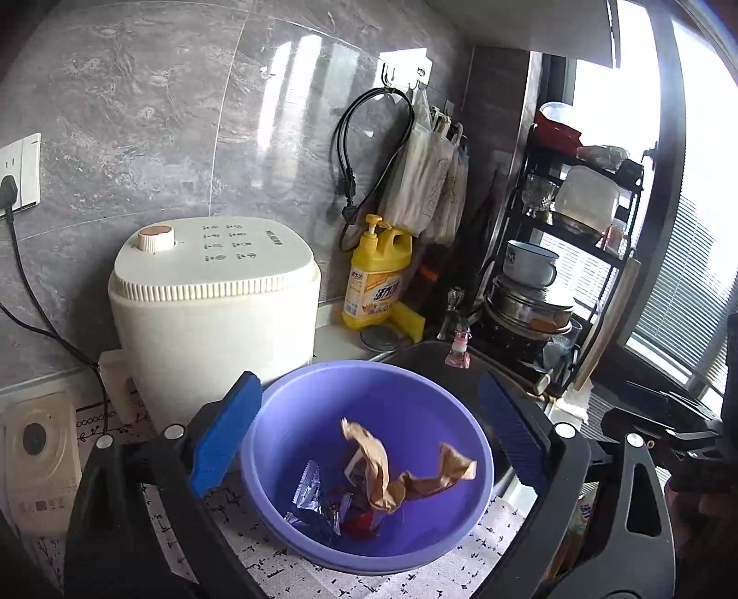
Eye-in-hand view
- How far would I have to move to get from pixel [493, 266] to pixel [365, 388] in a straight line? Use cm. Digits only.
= 56.3
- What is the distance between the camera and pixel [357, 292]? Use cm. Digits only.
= 56.0
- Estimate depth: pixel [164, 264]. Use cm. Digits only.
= 17.8
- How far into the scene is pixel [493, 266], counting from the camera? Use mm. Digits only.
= 695
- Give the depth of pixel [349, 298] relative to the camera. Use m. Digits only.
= 0.577
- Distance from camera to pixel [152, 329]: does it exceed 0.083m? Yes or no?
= Yes.
